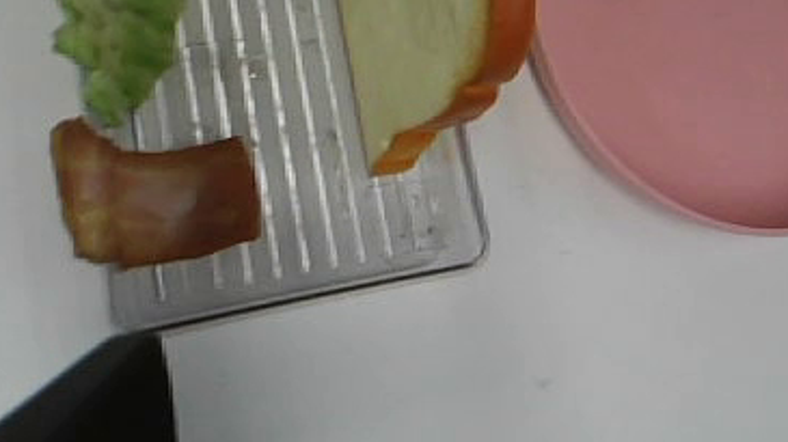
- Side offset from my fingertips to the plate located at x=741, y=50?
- 125 millimeters to the right.
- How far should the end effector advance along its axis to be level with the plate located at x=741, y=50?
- ~375 millimeters.
